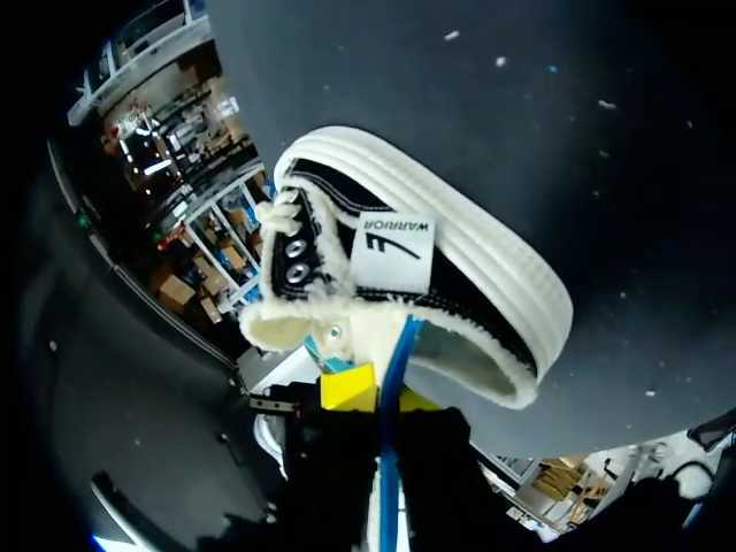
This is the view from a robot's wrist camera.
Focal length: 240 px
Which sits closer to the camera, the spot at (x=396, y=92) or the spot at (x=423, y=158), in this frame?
The spot at (x=396, y=92).
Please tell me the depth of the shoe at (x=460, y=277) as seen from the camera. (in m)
Approximately 0.099 m.
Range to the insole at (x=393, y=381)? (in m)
Approximately 0.091 m.
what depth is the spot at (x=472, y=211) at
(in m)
Approximately 0.104 m.
